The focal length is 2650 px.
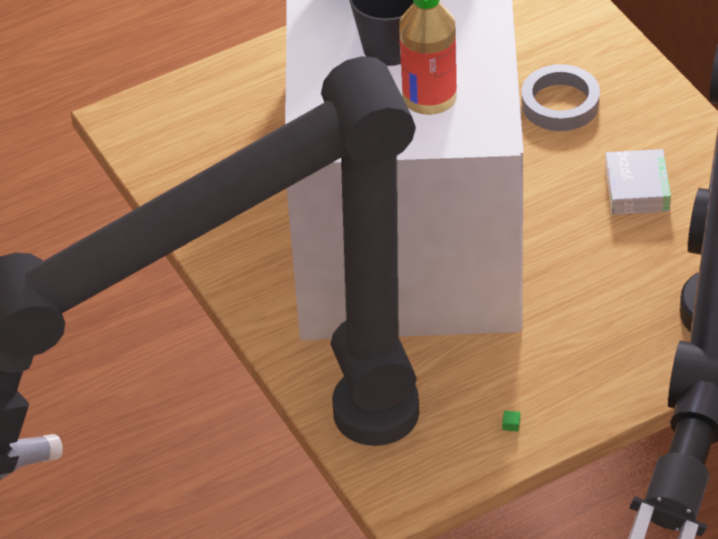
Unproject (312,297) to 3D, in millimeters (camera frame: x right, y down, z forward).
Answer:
(-56, 34, 3220)

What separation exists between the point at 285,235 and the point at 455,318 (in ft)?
0.916

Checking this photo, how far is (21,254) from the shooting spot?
9.590 feet

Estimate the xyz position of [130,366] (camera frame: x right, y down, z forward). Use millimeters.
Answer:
(-354, 149, 4106)

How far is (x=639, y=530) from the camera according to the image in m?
2.888

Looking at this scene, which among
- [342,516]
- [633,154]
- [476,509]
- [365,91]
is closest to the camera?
[365,91]

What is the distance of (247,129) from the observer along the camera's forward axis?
3537mm

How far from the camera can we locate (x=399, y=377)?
3.087 metres

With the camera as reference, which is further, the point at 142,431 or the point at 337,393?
the point at 142,431

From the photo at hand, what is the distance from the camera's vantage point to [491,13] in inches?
126.62

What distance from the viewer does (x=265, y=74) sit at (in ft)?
11.843

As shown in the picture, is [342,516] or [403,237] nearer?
[403,237]

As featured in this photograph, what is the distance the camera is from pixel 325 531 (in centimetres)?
387.0

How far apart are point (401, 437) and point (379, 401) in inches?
2.85

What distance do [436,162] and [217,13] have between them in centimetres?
167.4

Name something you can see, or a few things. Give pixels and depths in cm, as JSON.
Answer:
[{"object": "box", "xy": [637, 181], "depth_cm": 339.7}]

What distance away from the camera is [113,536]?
3880mm

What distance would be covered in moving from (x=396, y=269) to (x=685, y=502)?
1.359ft
